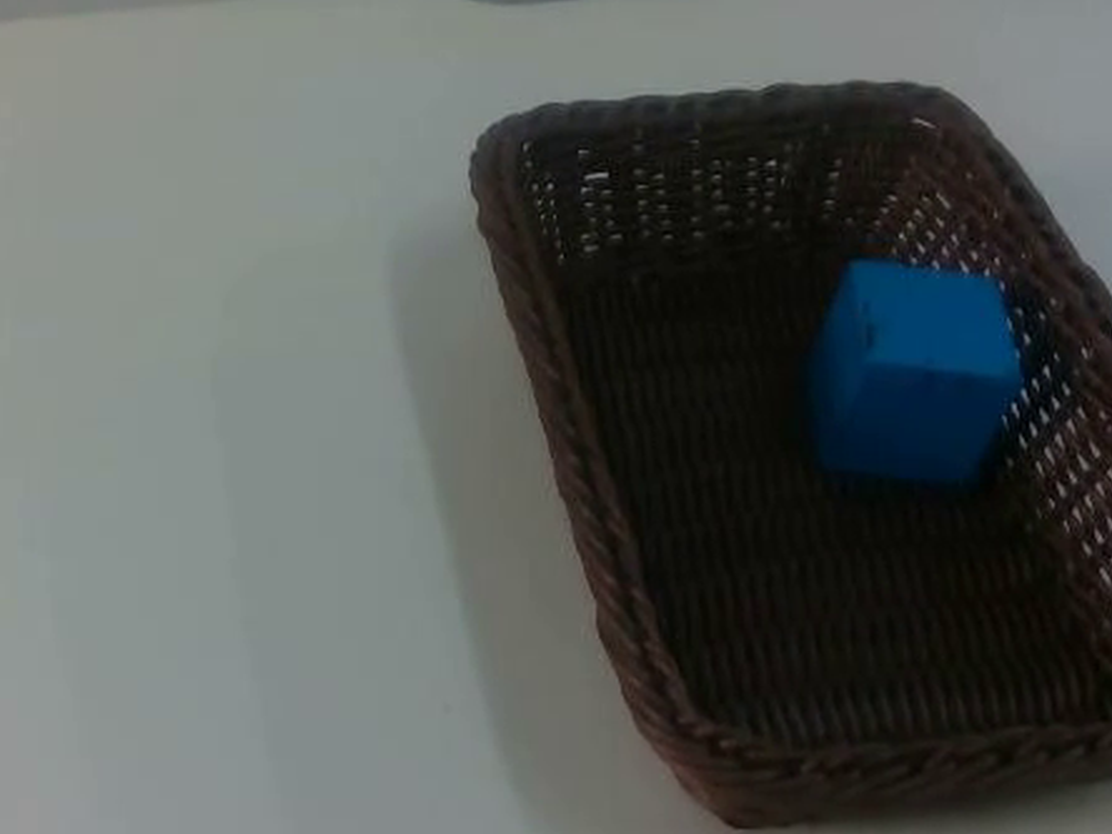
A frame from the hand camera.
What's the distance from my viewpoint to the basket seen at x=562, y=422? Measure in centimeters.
about 45.8 cm

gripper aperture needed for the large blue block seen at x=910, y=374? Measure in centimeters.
about 7.3 cm

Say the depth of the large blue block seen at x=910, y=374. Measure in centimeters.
about 48.4 cm

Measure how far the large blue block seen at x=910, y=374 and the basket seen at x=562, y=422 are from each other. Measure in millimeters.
about 116 mm

